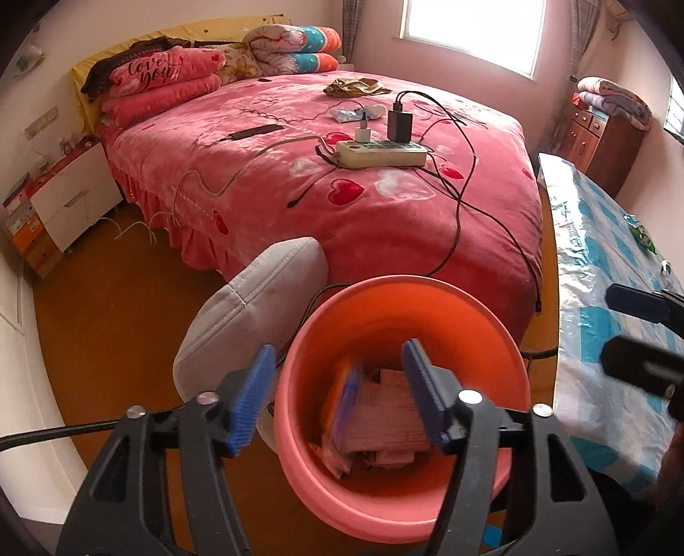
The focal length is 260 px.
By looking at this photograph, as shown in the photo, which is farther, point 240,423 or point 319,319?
point 319,319

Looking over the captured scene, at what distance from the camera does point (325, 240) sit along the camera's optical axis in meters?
0.361

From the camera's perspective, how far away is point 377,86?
89.7cm

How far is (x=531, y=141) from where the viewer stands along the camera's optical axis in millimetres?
1789

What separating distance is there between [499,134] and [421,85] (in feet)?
3.534

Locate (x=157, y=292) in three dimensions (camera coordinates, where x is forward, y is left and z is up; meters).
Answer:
(0.765, 0.640, -0.048)

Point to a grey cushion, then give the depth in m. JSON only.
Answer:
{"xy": [257, 308], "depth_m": 0.265}

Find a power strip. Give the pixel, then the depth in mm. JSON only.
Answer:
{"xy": [381, 154], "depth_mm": 416}

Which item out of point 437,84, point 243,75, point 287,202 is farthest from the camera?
point 437,84

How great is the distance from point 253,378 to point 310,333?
0.340ft

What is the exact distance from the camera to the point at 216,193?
0.456 meters

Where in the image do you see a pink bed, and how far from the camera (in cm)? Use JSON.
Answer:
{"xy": [299, 171], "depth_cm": 40.6}

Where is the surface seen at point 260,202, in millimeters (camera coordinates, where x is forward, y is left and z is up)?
(410, 130, 127)

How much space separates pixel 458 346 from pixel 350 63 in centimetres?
317.4

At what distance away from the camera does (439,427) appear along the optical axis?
0.067m

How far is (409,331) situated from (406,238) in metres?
0.117

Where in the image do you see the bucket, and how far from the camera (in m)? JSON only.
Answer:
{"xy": [398, 300], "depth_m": 0.245}

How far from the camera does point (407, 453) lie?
10.31 inches

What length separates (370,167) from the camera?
1.375 feet

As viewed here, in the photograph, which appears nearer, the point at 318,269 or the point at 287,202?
the point at 318,269

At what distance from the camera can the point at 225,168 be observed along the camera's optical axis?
454 millimetres

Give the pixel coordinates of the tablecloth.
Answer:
(599,265)

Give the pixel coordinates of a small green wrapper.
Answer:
(641, 235)
